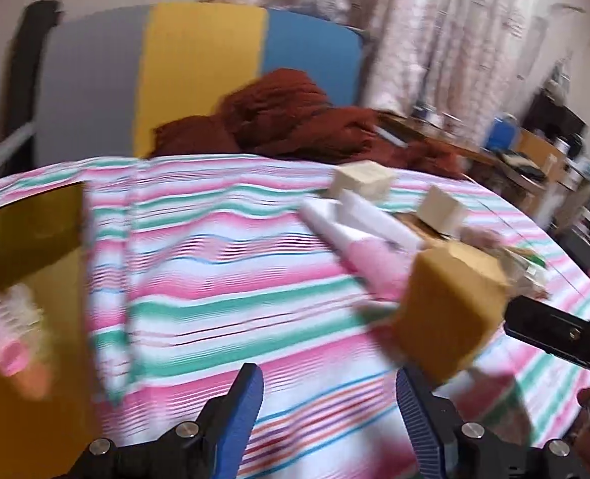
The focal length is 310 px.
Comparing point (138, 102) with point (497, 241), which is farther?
point (138, 102)

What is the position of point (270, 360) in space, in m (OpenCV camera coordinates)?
(-0.018, 0.081, 0.199)

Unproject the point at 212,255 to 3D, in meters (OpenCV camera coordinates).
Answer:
(-0.074, 0.013, 0.274)

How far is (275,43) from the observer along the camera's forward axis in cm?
88.4

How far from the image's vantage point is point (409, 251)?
33.1 centimetres

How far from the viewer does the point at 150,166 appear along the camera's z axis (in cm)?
42.8

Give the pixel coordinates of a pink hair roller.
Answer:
(7, 343)

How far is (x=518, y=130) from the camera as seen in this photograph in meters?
1.689

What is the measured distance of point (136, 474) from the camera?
0.054 meters

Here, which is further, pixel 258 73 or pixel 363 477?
pixel 258 73

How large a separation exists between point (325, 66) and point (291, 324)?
1024mm

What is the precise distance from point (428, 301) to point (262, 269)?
14.5 centimetres

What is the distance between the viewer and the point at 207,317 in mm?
219

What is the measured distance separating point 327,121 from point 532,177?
5.654 ft

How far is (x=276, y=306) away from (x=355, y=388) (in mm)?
92

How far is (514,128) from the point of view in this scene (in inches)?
65.62

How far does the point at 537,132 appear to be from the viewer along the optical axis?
174.1 cm

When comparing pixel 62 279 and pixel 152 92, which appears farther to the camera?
pixel 152 92
